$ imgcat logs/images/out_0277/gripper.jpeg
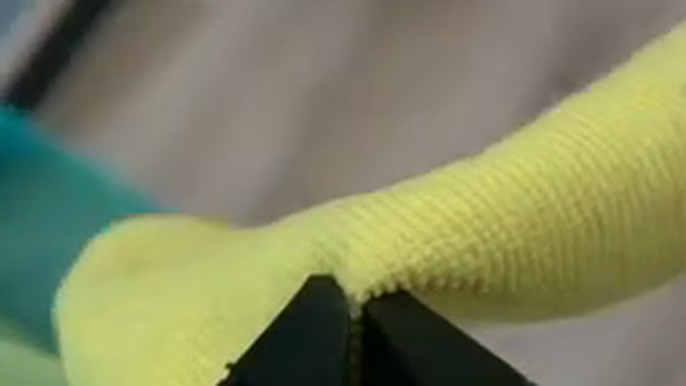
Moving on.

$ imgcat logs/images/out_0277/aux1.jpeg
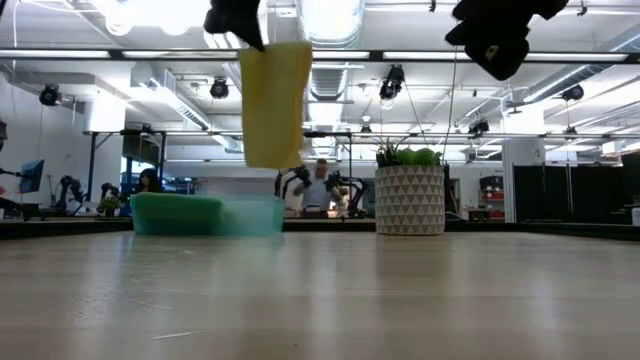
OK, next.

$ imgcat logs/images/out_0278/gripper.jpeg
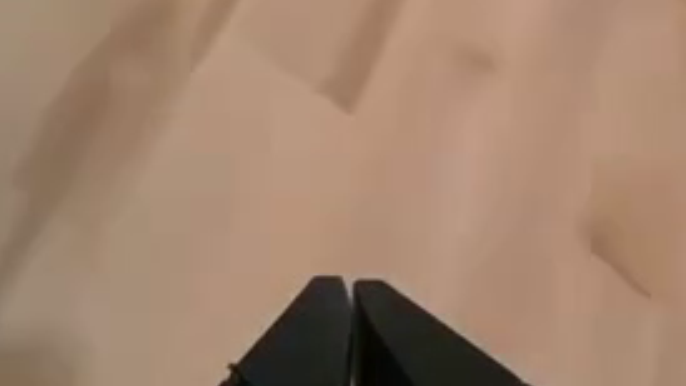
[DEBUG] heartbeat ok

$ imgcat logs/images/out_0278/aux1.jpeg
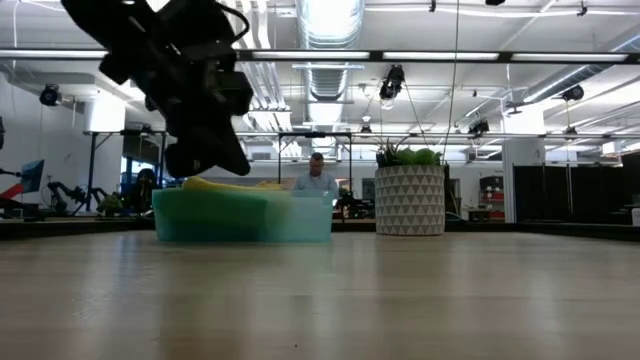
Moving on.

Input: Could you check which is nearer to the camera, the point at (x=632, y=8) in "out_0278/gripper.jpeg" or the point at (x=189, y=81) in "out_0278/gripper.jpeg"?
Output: the point at (x=189, y=81) in "out_0278/gripper.jpeg"
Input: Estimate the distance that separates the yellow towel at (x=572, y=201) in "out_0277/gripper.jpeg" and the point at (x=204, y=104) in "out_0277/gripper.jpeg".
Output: Best guess: 34.4 cm.
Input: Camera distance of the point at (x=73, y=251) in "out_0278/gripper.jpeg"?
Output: It's roughly 17.0 cm from the lens.
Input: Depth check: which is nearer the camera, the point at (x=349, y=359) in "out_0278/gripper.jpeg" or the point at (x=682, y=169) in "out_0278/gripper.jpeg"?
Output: That's the point at (x=349, y=359) in "out_0278/gripper.jpeg".
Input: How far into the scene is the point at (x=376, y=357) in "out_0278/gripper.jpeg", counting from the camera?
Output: Maybe 8.7 cm.
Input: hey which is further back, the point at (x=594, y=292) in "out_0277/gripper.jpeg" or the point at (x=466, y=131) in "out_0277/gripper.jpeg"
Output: The point at (x=466, y=131) in "out_0277/gripper.jpeg", it's more distant.
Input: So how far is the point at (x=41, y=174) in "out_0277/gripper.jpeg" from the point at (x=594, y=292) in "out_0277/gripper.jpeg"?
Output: I'd say 35.3 cm.
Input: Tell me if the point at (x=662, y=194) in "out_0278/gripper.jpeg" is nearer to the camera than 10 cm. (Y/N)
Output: N
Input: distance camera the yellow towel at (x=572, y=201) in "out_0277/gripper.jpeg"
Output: About 11.7 cm from the camera.
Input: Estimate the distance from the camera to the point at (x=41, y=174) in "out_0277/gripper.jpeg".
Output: Its depth is about 41.7 cm.
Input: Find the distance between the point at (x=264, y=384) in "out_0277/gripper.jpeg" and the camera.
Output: The depth is 7.4 cm.
